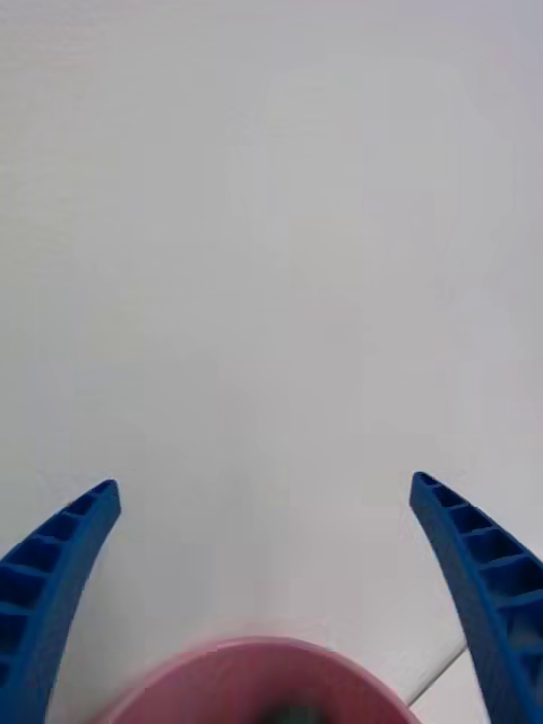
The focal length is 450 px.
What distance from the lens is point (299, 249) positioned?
0.220 meters

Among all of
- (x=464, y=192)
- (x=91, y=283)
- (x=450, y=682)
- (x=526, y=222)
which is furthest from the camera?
(x=450, y=682)

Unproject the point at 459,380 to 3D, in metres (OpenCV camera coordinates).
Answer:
(0.143, 0.012, 0.334)

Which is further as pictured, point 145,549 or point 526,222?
point 526,222

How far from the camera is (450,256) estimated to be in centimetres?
29.4

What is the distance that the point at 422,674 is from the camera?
399 millimetres

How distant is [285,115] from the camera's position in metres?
0.201

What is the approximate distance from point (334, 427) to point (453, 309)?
12.5 centimetres

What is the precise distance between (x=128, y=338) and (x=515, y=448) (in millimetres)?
382

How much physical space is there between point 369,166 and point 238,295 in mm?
104

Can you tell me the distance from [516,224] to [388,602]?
0.303m

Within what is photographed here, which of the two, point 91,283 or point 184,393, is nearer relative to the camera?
point 91,283

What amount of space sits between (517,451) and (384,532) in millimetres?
188

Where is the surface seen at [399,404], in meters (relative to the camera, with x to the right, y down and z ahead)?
(0.087, 0.027, 0.296)

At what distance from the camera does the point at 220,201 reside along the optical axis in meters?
0.191

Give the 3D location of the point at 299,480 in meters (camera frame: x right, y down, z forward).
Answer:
(0.017, 0.067, 0.256)

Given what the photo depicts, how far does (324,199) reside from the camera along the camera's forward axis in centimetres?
22.3

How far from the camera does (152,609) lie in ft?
0.705

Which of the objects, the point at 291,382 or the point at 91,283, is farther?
the point at 291,382

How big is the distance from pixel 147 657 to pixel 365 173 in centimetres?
27.2

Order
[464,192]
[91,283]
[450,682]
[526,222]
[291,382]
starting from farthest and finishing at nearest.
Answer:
[450,682]
[526,222]
[464,192]
[291,382]
[91,283]

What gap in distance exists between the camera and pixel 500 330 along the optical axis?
0.353 meters

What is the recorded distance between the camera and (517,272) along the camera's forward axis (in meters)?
0.349
